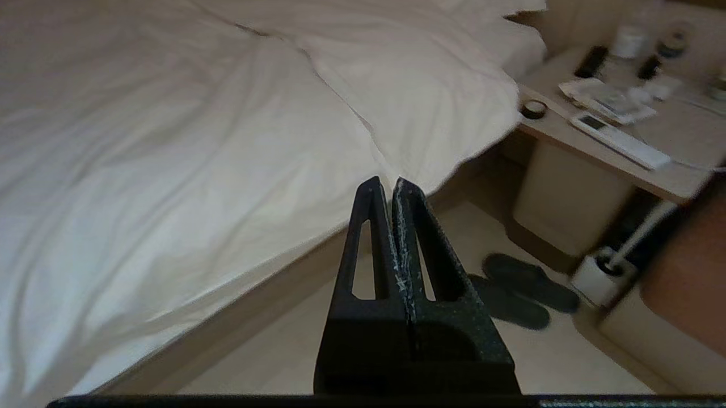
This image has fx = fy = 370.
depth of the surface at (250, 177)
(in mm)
600 millimetres
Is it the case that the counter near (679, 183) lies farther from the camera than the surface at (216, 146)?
Yes
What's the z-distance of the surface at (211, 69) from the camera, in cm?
80.4 centimetres
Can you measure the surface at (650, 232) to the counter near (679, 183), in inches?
7.0 inches
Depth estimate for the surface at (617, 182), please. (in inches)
33.6 inches
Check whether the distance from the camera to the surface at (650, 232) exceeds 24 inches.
Yes
